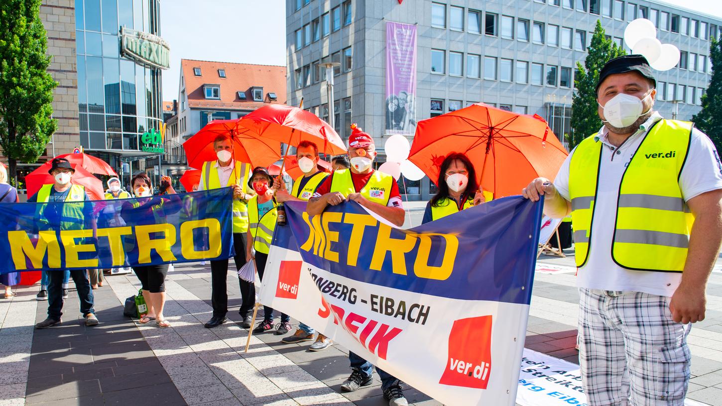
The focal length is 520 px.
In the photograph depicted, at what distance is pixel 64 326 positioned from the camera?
6.00 m

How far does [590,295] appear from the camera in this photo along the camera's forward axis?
8.04 ft

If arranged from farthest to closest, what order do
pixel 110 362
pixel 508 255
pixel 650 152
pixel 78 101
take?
pixel 78 101, pixel 110 362, pixel 508 255, pixel 650 152

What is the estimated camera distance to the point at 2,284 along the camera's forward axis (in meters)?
8.50

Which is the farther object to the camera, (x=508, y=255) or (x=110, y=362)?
(x=110, y=362)

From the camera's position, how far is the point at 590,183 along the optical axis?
248 centimetres

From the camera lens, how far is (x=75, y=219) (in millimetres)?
5855

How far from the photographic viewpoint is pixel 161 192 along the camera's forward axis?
1010cm

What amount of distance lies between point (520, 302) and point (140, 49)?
36.9 metres

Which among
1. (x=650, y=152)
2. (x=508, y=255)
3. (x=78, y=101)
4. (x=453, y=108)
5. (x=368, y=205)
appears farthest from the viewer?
(x=453, y=108)

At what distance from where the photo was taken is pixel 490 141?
177 inches

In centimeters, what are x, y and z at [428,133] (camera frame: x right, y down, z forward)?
(60, -62, 462)

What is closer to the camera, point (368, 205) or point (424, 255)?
point (424, 255)

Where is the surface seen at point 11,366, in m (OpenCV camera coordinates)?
(-3.10, 1.45, 4.62)

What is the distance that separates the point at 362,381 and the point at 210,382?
4.08 feet

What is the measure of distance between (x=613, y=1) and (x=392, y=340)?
52.6 m

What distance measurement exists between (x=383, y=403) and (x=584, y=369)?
5.64ft

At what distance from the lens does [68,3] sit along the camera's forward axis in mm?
27422

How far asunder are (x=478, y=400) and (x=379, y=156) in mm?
36994

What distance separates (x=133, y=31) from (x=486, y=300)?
121 ft

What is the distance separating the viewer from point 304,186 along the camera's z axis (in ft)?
17.0

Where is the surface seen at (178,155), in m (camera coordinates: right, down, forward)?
(-27.89, -7.25, 79.38)

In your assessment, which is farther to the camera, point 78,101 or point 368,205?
point 78,101
